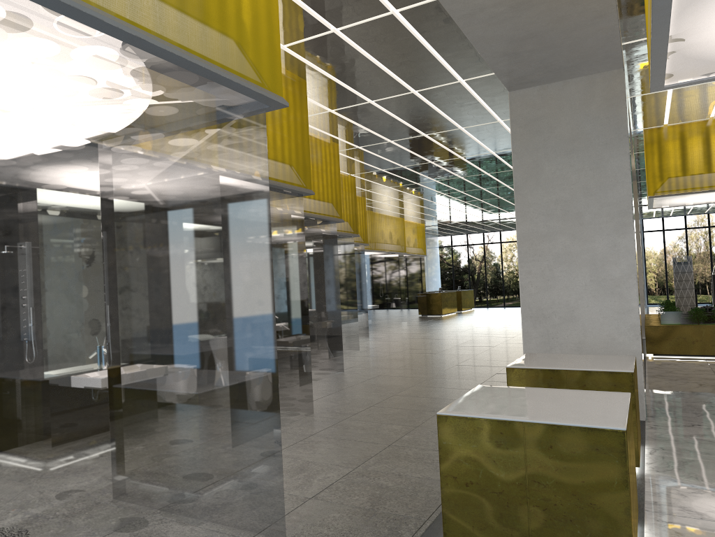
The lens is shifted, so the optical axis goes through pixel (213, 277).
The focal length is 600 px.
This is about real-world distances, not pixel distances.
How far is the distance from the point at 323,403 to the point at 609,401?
654 cm

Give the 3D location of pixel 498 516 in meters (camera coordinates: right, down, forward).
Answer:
(2.21, 1.85, 4.62)

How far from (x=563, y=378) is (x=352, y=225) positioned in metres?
13.4

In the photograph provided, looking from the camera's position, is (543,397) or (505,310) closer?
(543,397)

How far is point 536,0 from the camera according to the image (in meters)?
6.76

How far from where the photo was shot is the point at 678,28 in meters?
4.72

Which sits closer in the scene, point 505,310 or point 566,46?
point 566,46

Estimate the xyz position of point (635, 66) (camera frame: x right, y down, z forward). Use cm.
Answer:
(756, -376, 1063)

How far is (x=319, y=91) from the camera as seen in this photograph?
36.9 feet

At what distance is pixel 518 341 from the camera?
20928 millimetres

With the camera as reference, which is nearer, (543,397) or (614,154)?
(543,397)

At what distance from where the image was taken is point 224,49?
4644 millimetres

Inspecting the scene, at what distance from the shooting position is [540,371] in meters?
7.09

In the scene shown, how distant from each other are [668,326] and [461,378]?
6440mm

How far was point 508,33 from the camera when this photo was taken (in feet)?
25.1

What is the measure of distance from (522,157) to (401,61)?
2573 millimetres

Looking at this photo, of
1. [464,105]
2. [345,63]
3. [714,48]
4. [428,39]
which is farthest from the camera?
[464,105]

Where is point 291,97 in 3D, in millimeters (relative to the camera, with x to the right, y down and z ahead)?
(1353, -3060, 10142)

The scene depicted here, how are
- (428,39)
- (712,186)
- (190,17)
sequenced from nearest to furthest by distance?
(190,17), (428,39), (712,186)

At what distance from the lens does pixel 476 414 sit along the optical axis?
4.74 m

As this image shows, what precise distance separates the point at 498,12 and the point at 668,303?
15037 millimetres

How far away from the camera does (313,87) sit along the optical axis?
11.0 metres

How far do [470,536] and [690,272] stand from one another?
55.4 ft
